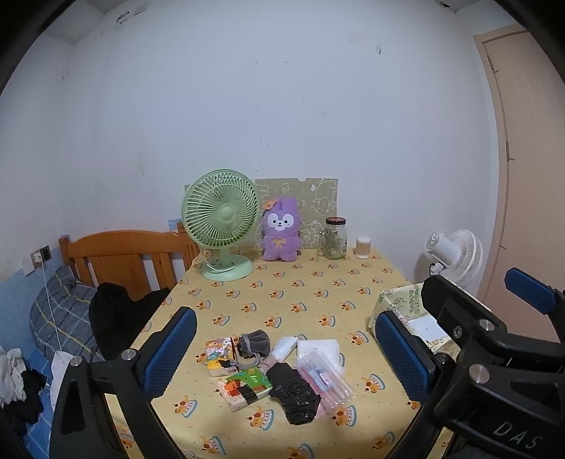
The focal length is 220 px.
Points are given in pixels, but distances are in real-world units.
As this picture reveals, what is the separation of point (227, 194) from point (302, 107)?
1.547 ft

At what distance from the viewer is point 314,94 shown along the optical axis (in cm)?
67.9

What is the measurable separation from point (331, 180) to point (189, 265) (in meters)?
0.665

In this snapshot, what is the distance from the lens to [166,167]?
743 mm

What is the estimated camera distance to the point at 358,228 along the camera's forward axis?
86.8cm

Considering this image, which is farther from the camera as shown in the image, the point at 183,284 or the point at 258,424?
the point at 183,284

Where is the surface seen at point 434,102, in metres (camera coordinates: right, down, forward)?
(0.702, -0.683, 0.667)

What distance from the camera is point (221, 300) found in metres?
0.535

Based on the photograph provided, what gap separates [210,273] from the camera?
659mm

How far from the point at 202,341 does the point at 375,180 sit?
82.0cm

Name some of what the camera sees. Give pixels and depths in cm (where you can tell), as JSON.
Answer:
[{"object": "clear pink packet", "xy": [323, 380]}, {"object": "green fan", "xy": [220, 222], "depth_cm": 54.1}, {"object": "glass jar", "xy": [333, 238]}, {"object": "cotton swab tub", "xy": [362, 243], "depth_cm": 75.6}, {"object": "purple plush", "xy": [281, 231], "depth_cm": 75.0}, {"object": "grey pouch", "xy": [253, 341], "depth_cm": 35.0}]

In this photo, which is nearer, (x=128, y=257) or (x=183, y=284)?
(x=183, y=284)

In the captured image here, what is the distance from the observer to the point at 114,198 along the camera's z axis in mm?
759

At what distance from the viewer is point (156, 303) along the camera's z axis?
842 millimetres

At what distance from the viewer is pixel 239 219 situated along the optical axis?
578mm

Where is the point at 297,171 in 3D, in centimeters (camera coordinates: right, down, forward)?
(4.6, -28.4, 78.6)

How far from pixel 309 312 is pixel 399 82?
38.99 inches

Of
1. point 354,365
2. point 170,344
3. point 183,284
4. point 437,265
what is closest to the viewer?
point 170,344
